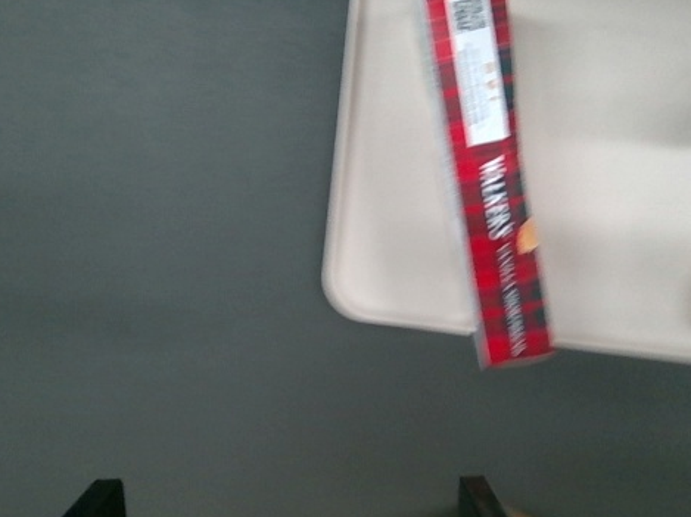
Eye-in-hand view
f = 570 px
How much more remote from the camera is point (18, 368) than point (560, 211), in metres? 0.065 meters.
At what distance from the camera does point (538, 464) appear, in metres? 0.458 meters.
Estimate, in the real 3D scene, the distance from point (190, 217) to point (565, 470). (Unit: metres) 0.359 meters.
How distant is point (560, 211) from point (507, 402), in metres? 0.154 meters.
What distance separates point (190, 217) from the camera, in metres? 0.429 meters.
